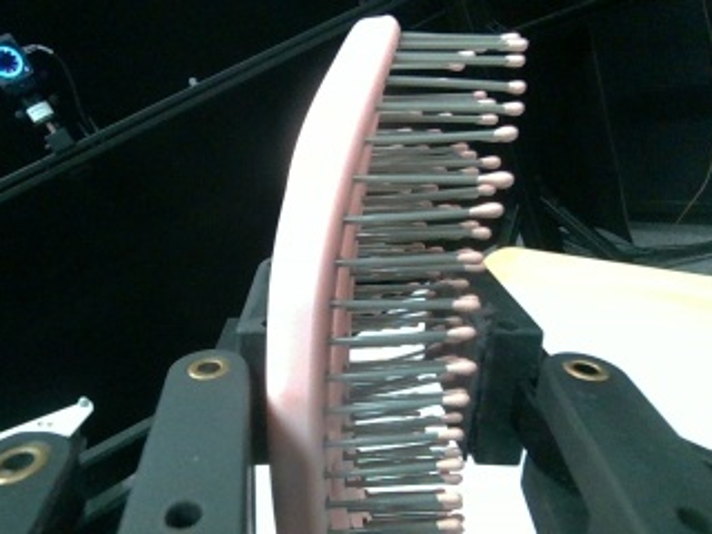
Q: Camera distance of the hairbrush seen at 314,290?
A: Around 7 cm.
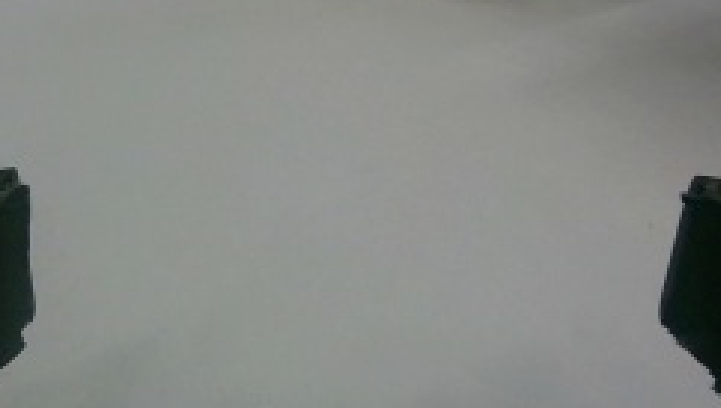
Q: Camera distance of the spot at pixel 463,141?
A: Around 25 cm.
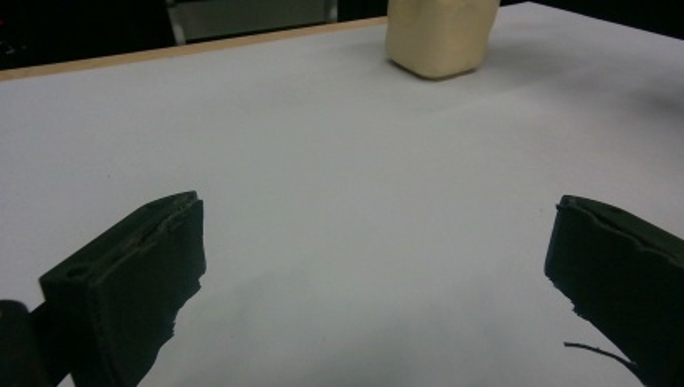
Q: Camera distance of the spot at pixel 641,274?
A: Around 7 cm.
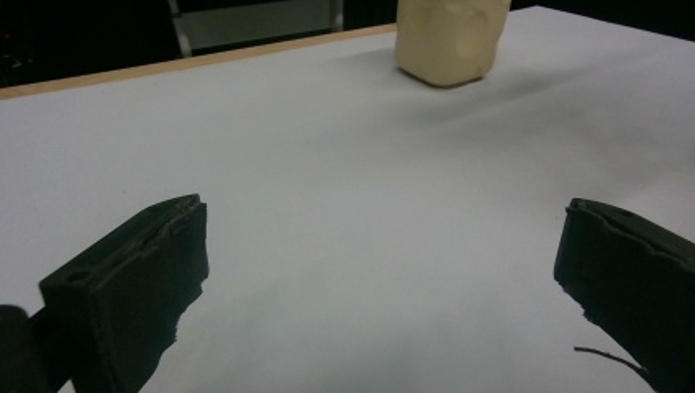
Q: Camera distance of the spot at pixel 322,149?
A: Around 26 cm.
